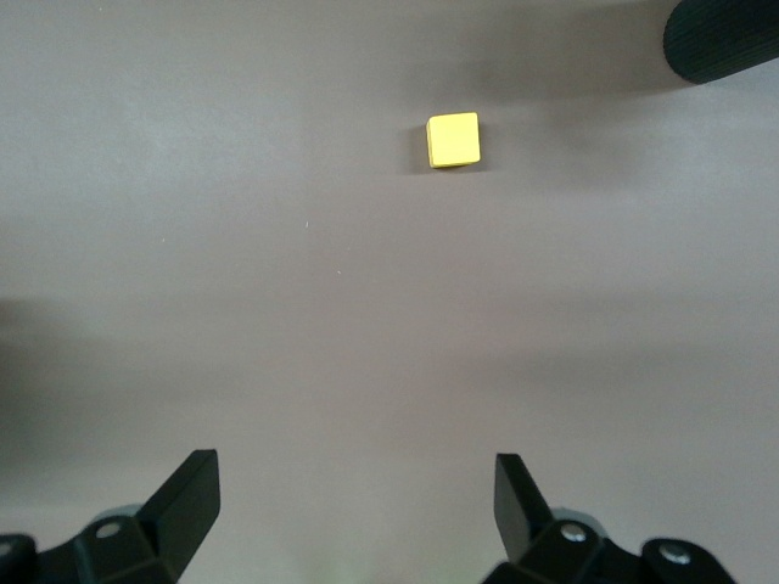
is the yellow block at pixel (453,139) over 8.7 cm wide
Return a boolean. False
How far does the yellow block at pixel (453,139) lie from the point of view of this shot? About 483 mm
